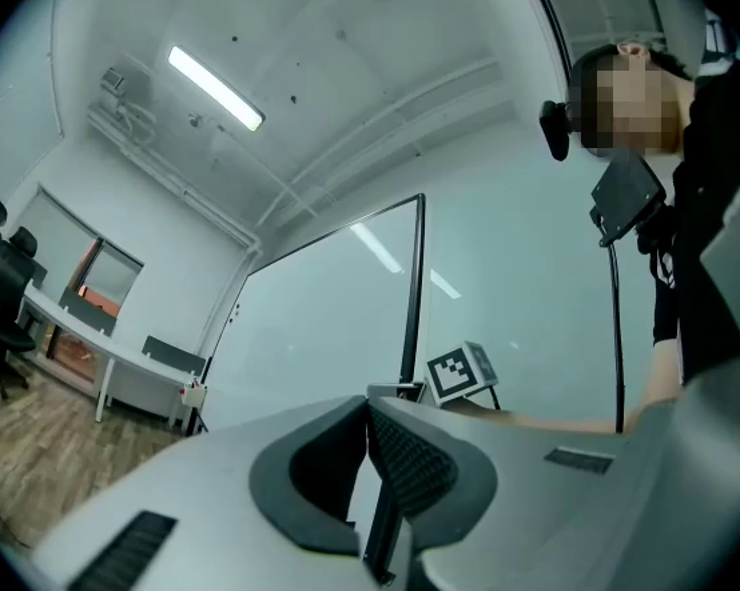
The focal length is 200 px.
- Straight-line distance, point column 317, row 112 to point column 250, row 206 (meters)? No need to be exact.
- 1.84 meters
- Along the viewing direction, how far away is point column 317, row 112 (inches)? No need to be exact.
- 70 inches
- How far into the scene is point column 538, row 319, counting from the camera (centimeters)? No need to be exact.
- 58 centimeters
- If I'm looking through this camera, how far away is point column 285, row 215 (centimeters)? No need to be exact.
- 284 centimeters
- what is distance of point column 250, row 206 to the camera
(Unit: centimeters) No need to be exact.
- 285 centimeters
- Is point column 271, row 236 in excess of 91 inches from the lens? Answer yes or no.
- Yes
